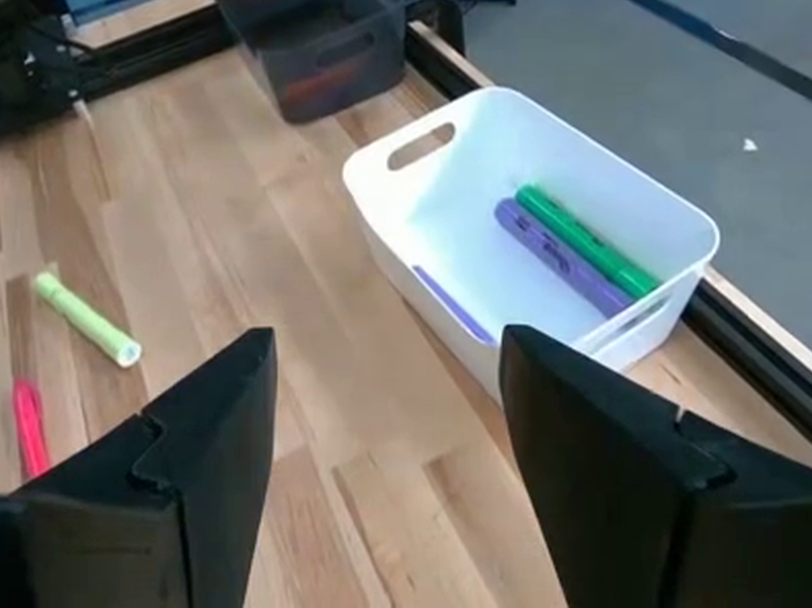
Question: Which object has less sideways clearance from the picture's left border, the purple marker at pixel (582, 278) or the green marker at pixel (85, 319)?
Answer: the green marker

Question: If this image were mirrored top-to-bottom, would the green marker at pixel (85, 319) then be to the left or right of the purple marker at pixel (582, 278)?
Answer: left

